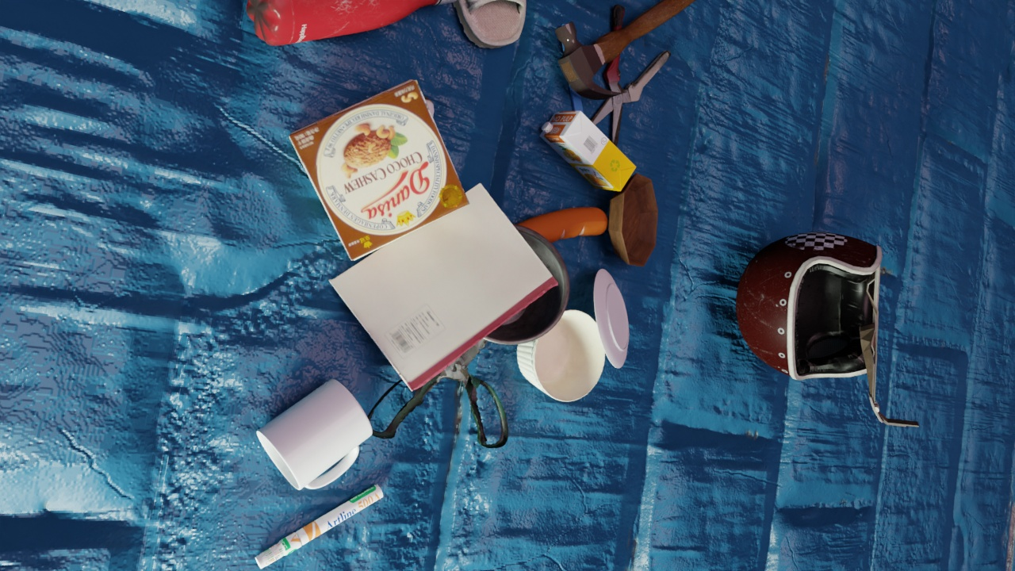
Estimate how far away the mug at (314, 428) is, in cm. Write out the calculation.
Edge pixels: (277, 468), (363, 408)
True size across the line of sight ~ 10.9 cm
Size in pixels = sqrt((363 - 277)**2 + (468 - 408)**2) = 105 px
Focal length ~ 730 px
Depth = focal length * true size / size in pixels = 730 * 10.9 / 105 = 75.8 cm
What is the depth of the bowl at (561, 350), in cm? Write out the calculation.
Edge pixels: (523, 376), (597, 324)
True size across the line of sight ~ 11.6 cm
Size in pixels = sqrt((597 - 523)**2 + (376 - 324)**2) = 90 px
Depth = focal length * true size / size in pixels = 730 * 11.6 / 90 = 94.1 cm
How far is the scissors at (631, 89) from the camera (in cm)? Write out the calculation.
Edge pixels: (618, 5), (597, 125)
True size across the line of sight ~ 17.1 cm
Size in pixels = sqrt((618 - 597)**2 + (125 - 5)**2) = 122 px
Depth = focal length * true size / size in pixels = 730 * 17.1 / 122 = 102.3 cm
